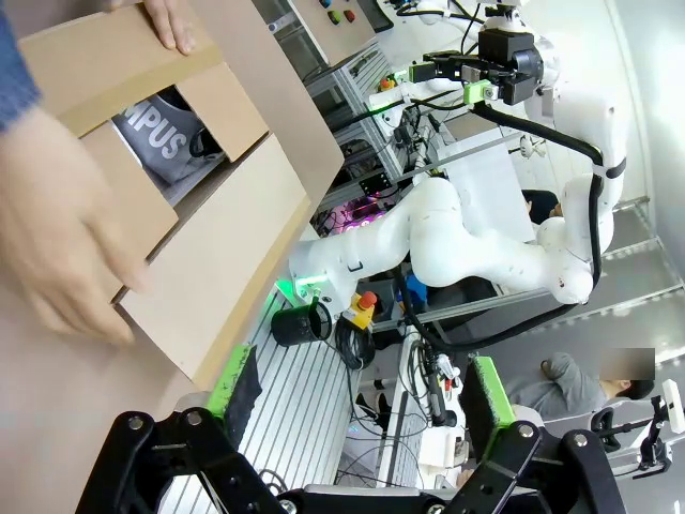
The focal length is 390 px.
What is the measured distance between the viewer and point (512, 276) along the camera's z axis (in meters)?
0.708

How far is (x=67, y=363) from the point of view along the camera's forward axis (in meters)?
0.306

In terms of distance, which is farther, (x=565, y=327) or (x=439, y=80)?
(x=565, y=327)

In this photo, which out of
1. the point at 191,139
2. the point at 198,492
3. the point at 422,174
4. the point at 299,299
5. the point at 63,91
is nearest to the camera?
the point at 63,91

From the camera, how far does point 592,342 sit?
2.347m

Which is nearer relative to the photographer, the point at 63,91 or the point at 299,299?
the point at 63,91

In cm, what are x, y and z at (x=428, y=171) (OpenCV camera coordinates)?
(44.0, -46.4, 192.7)

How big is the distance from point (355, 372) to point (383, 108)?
1.142 m

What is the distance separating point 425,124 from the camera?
2.363 meters

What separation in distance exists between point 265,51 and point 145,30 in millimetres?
468

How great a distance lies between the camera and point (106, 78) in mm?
302

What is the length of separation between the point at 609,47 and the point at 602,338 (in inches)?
86.66

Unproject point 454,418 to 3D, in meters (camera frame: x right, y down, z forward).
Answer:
(0.388, 0.542, 1.243)

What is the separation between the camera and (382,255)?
2.642ft

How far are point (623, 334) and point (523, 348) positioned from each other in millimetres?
775

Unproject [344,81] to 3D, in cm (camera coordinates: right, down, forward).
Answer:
(0.5, -78.3, 156.5)

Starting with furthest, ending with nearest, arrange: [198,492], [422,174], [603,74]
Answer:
[603,74] > [422,174] > [198,492]

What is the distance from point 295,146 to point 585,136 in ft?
1.817

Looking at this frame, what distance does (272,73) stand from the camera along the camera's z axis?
771mm

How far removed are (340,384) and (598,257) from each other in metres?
0.667

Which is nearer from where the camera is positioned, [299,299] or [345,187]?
[299,299]

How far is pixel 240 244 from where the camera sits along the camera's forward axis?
0.431 metres

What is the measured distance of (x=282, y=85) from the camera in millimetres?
794
